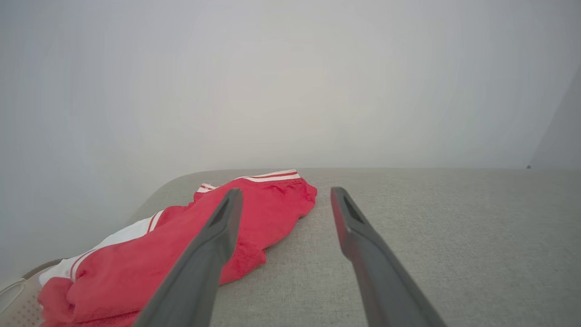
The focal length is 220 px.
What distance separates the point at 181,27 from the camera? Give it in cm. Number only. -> 49.4
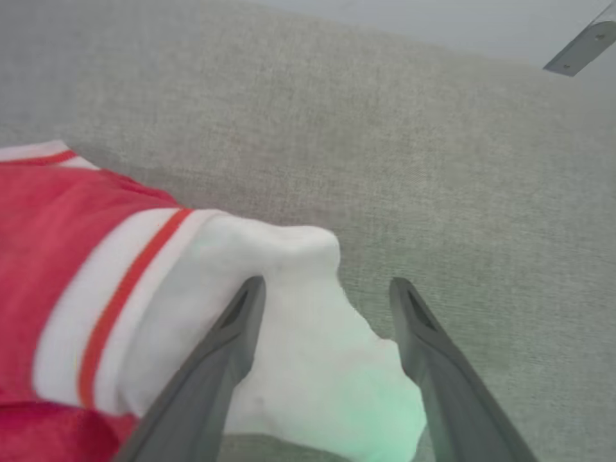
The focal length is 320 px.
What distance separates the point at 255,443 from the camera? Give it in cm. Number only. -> 12.1
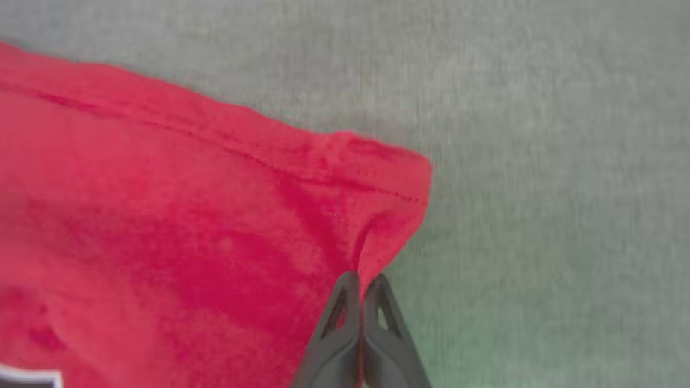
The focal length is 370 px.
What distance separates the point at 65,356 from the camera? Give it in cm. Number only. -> 11.8
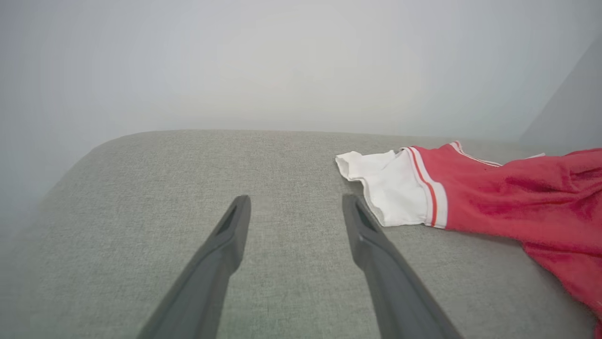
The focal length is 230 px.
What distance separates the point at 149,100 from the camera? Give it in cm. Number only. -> 45.9
